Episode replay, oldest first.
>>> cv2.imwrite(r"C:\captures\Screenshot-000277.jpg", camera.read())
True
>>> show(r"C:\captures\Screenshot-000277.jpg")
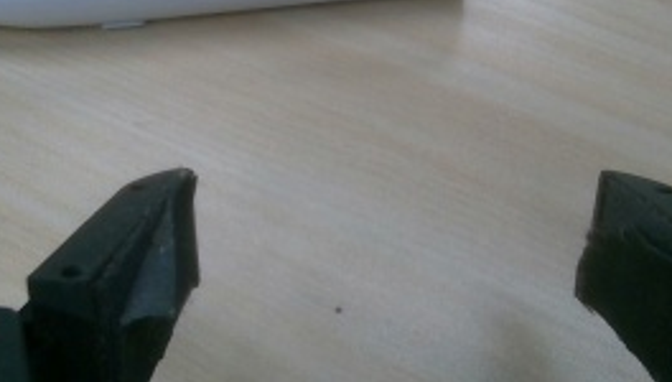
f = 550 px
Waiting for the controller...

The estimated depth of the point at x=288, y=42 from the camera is 163 millimeters.
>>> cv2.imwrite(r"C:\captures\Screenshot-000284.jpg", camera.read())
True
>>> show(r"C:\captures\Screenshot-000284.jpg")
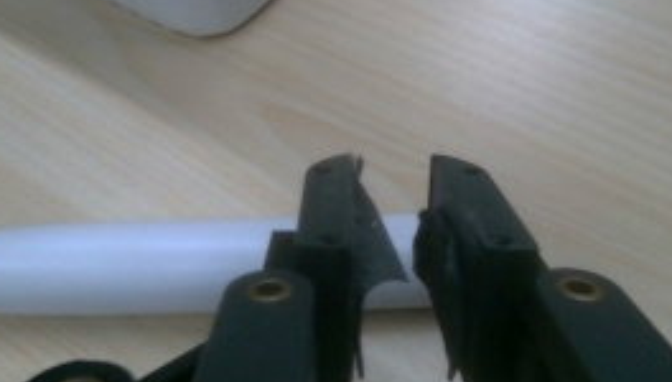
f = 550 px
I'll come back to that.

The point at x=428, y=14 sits 229 millimeters from the camera.
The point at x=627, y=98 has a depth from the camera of 208 millimeters.
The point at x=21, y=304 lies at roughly 144 millimeters from the camera.
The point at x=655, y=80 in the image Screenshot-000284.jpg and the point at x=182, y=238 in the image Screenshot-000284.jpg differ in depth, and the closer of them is the point at x=182, y=238 in the image Screenshot-000284.jpg.
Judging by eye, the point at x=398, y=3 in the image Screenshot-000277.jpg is 169 millimeters from the camera.
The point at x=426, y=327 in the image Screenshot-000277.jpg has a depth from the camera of 126 millimeters.
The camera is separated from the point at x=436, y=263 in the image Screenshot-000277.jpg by 132 millimeters.
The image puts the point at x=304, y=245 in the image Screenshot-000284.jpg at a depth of 77 millimeters.
